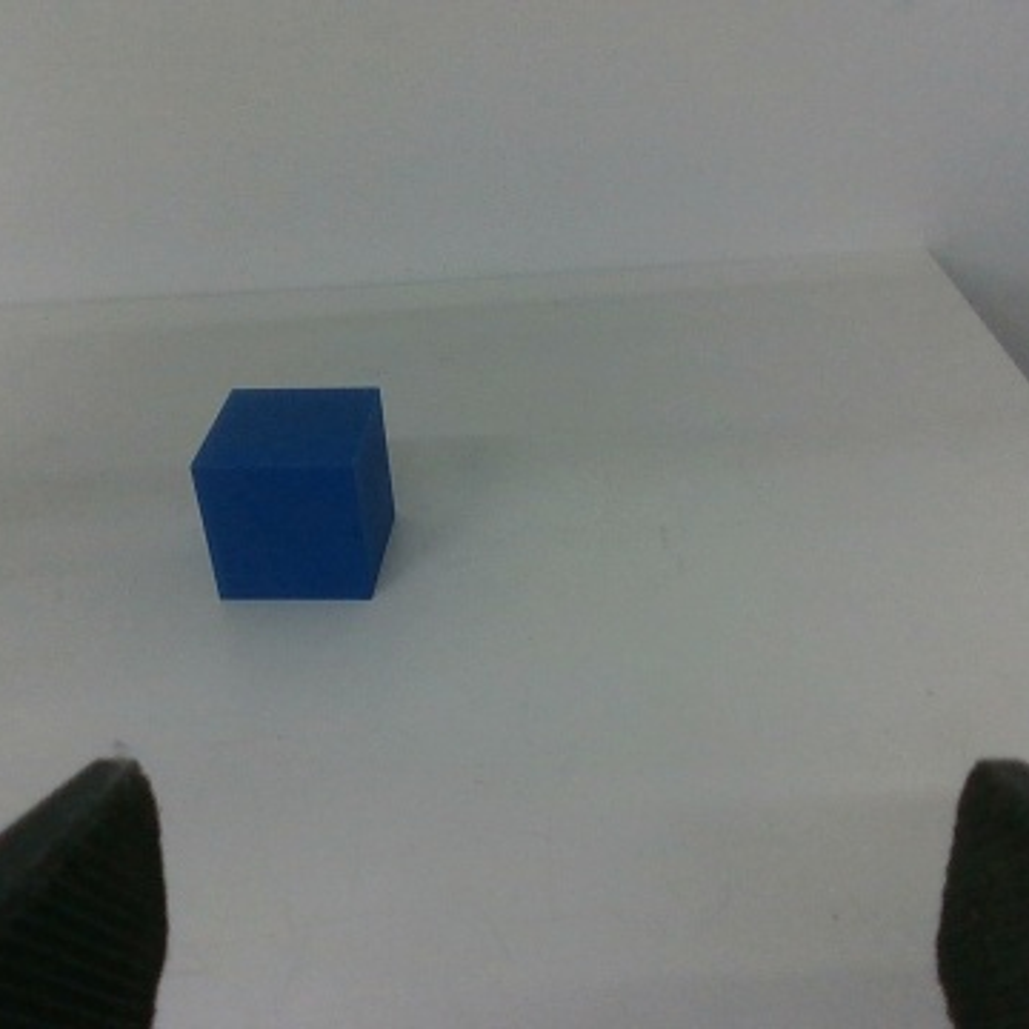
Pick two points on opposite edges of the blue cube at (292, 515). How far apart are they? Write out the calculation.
Physical size ≈ 6.8 cm
Opposite edges: (292, 390), (292, 598)
Size in the image = 598 − 390 = 208 px
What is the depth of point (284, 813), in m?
0.336
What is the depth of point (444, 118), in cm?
58.4
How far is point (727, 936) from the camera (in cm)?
29.6
